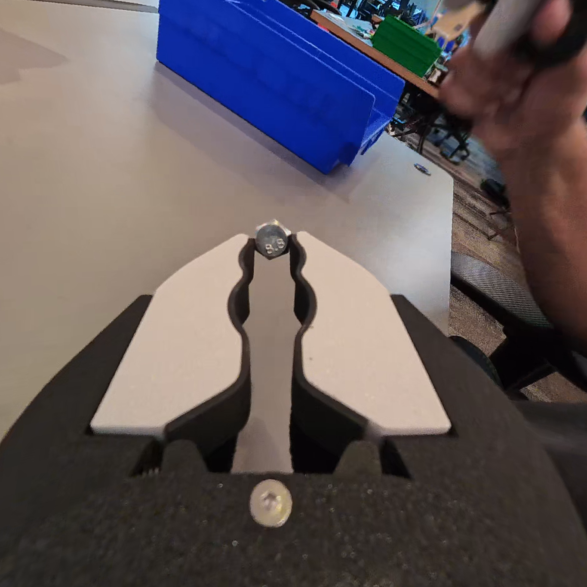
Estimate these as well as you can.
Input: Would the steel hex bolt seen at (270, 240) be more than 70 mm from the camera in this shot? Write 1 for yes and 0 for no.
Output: 1
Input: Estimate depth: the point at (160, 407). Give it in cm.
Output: Around 6.7 cm.
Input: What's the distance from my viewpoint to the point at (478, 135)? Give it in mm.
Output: 285 mm, roughly.
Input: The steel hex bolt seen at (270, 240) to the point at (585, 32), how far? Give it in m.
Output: Roughly 0.221 m in a straight line.
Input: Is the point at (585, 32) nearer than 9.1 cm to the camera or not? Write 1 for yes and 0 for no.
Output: 0
